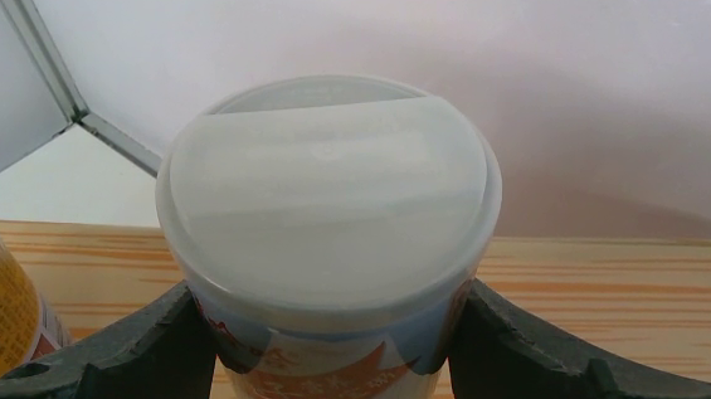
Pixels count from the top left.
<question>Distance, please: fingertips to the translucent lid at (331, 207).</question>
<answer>Approximately 65 mm</answer>
